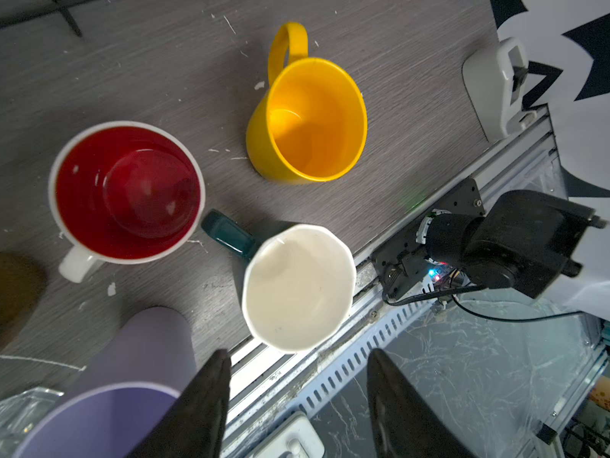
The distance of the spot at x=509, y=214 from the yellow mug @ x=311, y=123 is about 20.8 centimeters.
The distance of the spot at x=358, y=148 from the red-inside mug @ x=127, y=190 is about 20.2 centimeters.
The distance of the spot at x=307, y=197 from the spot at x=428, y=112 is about 20.7 centimeters.
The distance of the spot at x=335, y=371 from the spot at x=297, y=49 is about 32.8 centimeters.
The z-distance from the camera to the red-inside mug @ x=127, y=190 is 21.9 centimeters.
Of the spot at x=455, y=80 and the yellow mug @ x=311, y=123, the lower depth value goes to the yellow mug @ x=311, y=123.
